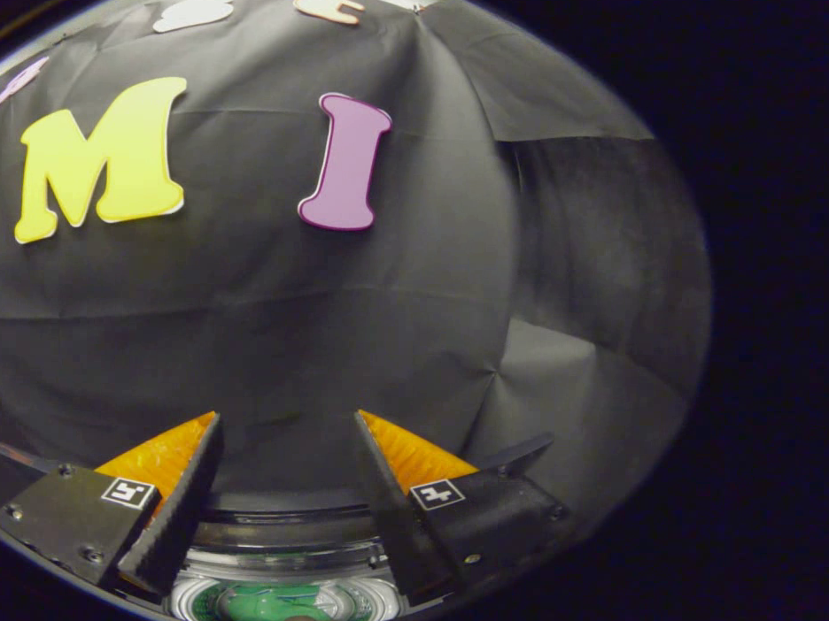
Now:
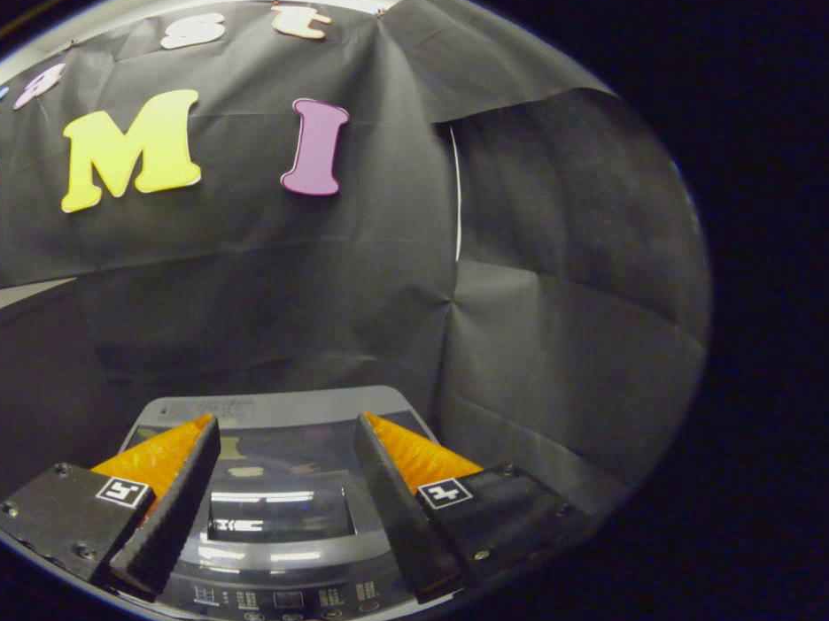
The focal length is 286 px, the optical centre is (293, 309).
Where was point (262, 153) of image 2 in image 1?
[273, 167]
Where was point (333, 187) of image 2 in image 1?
[366, 218]
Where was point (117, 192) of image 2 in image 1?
[75, 220]
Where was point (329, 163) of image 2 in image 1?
[365, 184]
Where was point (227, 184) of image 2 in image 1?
[222, 211]
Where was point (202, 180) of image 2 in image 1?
[186, 206]
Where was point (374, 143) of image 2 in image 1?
[421, 161]
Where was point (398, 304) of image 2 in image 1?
[431, 370]
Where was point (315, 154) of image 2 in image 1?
[346, 171]
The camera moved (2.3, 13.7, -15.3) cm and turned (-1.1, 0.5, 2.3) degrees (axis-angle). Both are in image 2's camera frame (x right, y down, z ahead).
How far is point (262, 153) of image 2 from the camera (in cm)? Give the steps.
In image 1: (273, 167)
Lens distortion: too large to triangulate
Estimated depth ≈ 55.1 cm
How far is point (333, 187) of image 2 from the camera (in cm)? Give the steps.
In image 1: (366, 218)
Lens distortion: too large to triangulate
Estimated depth ≈ 62.5 cm
